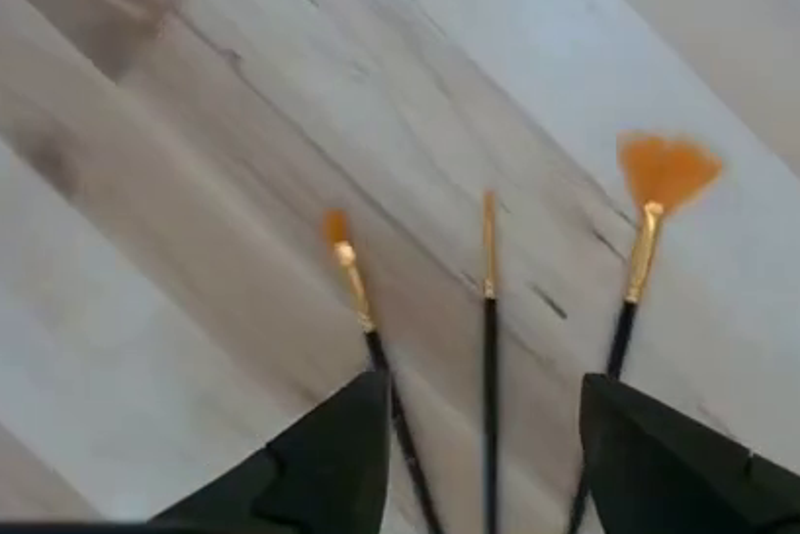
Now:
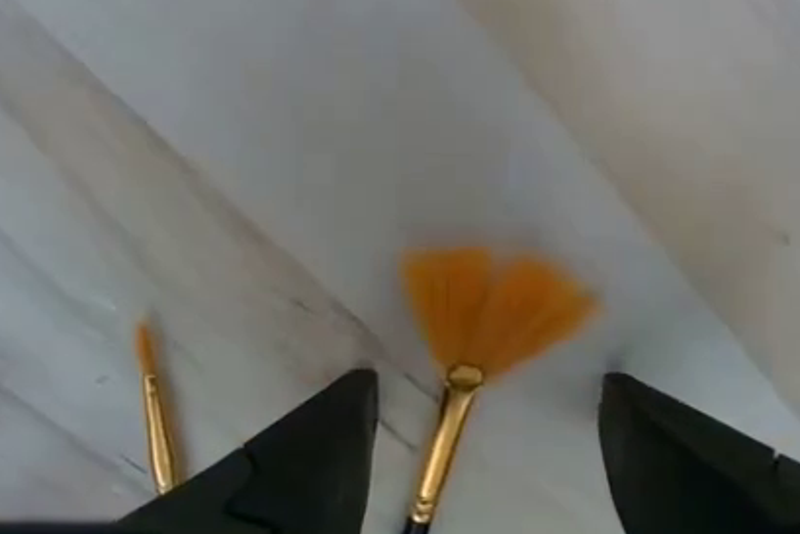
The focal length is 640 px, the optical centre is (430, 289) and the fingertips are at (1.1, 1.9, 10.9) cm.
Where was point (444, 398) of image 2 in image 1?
[641, 224]
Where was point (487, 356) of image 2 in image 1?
[665, 200]
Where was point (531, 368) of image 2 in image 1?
[690, 207]
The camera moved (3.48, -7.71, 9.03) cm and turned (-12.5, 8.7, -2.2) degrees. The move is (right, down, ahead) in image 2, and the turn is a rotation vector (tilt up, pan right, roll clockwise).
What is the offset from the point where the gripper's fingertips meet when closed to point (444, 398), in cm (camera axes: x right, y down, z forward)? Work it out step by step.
Same point in image 1: (641, 224)
Lens distortion: small
Without the rotation = (641, 224) rotated by (12.5, -8.7, 2.2) degrees = (549, 89)
Disparity in y = 89 − 398 = -309 px
Pixels from centre = 89 − 289 = -200 px
Depth = (focal length × move down − pixels from centre × move ahead) / disparity = (640 × (-7.71) − (-200) × 9.03) / (-309) = (-4934.4 − (-1806)) / (-309) = -3128.4 / (-309) = 10.1 cm
Right of the camera = (x − centre x) × depth / focal length = (444 − 430) × 10.1 / 640 = 0.2 cm
Down from the camera = (y − centre y) × depth / focal length = (398 − 289) × 10.1 / 640 = 1.7 cm
From the fingertips = (right, down, depth) − fingertips = (0.2, 1.7, 10.1) − (1.1, 1.9, 10.9) = (-0.9, -0.2, -0.8) cm
Between the fingers? yes
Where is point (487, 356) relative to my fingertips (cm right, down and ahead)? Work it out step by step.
Same point in image 1: (665, 200)
Lens distortion: small
Without the rotation = (665, 200) rotated by (12.5, -8.7, 2.2) degrees = (575, 66)
Disparity in y = 66 − 356 = -290 px
Pixels from centre = 66 − 289 = -223 px
Depth = (focal length × move down − pixels from centre × move ahead) / disparity = (640 × (-7.71) − (-223) × 9.03) / (-290) = (-4934.4 − (-2013.69)) / (-290) = -2920.71 / (-290) = 10.1 cm
Right of the camera = (x − centre x) × depth / focal length = (487 − 430) × 10.1 / 640 = 0.9 cm
Down from the camera = (y − centre y) × depth / focal length = (356 − 289) × 10.1 / 640 = 1.1 cm
From the fingertips = (right, down, depth) − fingertips = (0.9, 1.1, 10.1) − (1.1, 1.9, 10.9) = (-0.2, -0.8, -0.8) cm
Between the fingers? maybe
